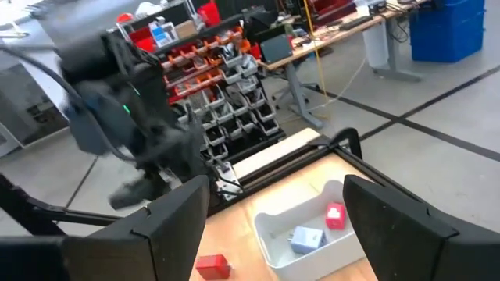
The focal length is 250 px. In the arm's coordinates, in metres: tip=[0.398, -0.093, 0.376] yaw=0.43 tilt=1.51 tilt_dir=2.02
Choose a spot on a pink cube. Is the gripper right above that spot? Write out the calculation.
Pink cube: at (336, 210)
Where the gripper would land: below the image
Gap right in the image ≈ 0.049 m
Gap up in the image ≈ 0.306 m
Image right, in the arm's axes = (cos(yaw), sin(yaw)) = (cos(0.43), sin(0.43)) = (0.909, 0.417)
Image up, in the arm's axes = (-sin(yaw), cos(yaw)) = (-0.417, 0.909)
Move = gap right × image right + gap up × image up = 0.049 × (0.909, 0.417) + 0.306 × (-0.417, 0.909) = (-0.083, 0.299) m
Target = tip + move = (0.398, -0.093) + (-0.083, 0.299) = (0.315, 0.206) m
Length of the move = √((-0.083)² + 0.299²) = 0.310 m
Lined up (within 0.02 m)? 0.310 ≥ 0.02, so no
